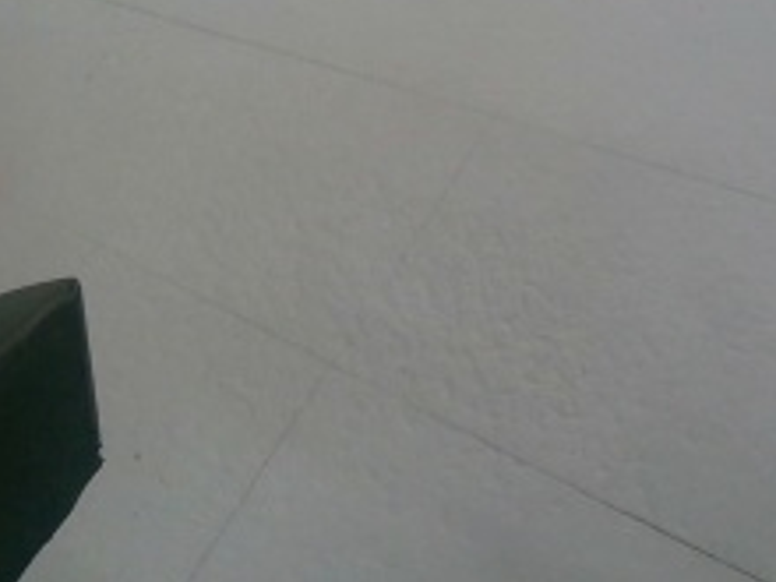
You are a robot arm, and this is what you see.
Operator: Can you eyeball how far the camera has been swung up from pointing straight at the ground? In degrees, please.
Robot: 32°
